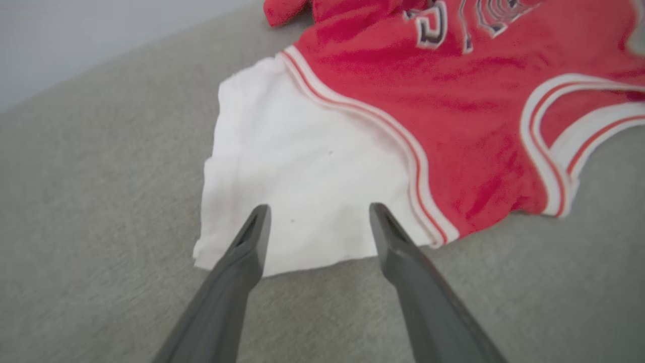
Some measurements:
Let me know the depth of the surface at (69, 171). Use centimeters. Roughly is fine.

17 cm

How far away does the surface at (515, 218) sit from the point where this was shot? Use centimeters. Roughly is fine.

15 cm

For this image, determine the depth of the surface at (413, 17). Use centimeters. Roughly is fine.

19 cm

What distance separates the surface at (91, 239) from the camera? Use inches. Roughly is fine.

6 in

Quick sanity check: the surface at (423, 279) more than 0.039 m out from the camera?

yes

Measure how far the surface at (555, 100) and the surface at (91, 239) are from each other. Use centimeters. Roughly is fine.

32 cm

